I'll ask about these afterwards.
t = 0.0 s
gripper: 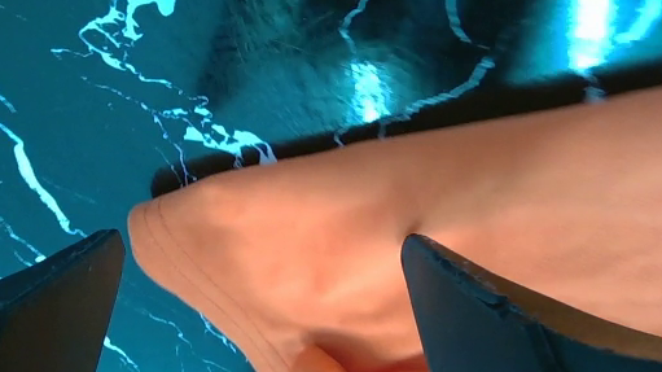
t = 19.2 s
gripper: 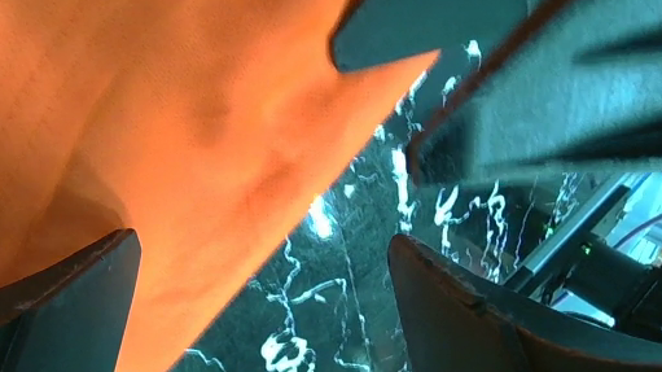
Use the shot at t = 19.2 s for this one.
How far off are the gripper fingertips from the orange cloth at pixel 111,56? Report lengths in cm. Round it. 7 cm
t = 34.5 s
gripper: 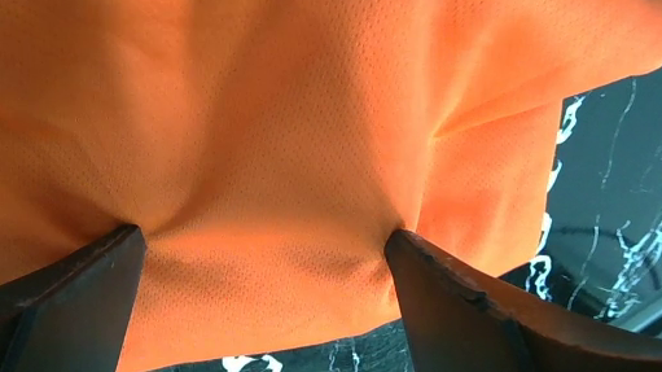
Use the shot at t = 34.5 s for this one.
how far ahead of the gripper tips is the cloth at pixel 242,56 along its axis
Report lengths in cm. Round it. 2 cm
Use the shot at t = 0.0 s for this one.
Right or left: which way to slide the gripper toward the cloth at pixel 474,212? right
